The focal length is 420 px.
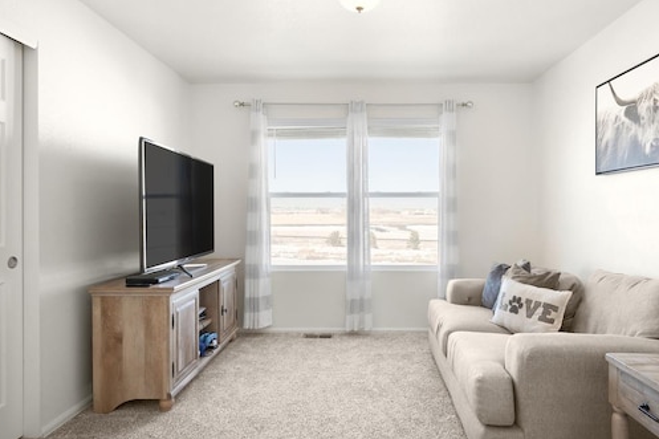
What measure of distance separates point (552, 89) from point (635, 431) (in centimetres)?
301

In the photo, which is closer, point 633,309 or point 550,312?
point 633,309

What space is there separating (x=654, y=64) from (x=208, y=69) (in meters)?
3.53

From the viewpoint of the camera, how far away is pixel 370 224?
4.37 m

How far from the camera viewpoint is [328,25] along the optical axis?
2995 millimetres

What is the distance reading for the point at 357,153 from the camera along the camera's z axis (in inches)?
167

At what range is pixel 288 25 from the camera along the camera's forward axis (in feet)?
9.89

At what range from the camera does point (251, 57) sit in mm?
3686

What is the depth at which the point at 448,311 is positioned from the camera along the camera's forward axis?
3.26 m

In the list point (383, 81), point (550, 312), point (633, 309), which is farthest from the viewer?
point (383, 81)

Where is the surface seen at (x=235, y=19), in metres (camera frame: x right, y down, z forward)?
(-0.64, -1.38, 2.94)

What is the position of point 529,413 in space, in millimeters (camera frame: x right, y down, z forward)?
(918, 886, 1868)

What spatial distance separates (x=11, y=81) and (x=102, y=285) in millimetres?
1258

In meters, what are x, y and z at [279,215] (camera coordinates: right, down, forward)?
(-0.52, -0.04, 4.49)

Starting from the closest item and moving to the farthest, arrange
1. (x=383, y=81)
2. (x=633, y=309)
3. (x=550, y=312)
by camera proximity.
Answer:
(x=633, y=309)
(x=550, y=312)
(x=383, y=81)

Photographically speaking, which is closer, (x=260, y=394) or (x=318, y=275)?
(x=260, y=394)

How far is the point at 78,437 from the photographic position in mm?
2459

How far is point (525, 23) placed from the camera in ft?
9.39

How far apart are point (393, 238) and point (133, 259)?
7.87 feet

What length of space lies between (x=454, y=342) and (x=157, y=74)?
328 centimetres

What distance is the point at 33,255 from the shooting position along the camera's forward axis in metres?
2.45

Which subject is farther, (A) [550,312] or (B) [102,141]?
(B) [102,141]

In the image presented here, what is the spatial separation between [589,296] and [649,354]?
98cm
